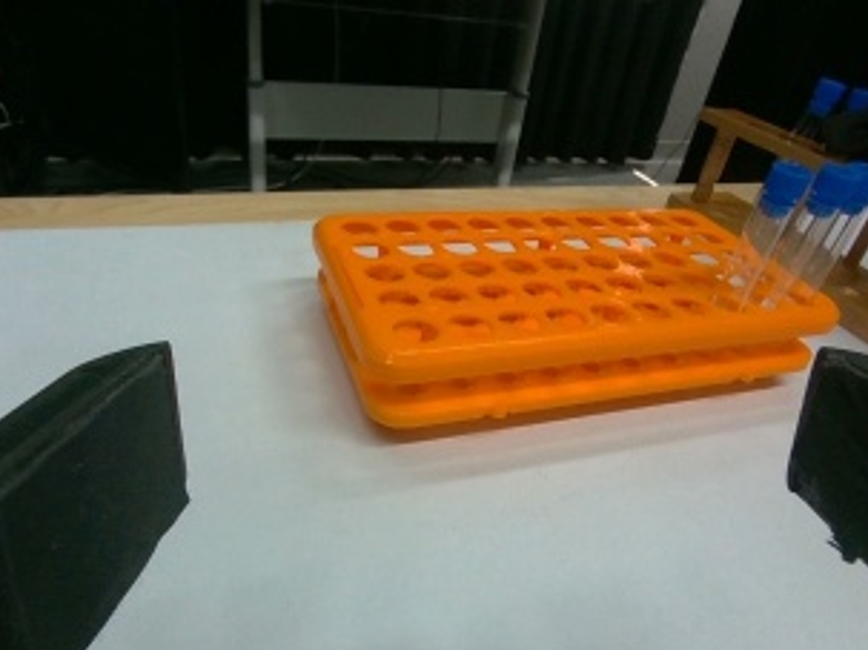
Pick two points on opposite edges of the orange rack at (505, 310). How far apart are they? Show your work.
Physical size ≈ 24.8 cm
Edges: (330, 322), (831, 305)
Apparent size = √((831 - 330)² + (322 - 305)²) = 501 px
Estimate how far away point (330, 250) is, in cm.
28.9
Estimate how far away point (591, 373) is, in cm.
27.6
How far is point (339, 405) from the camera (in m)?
0.274
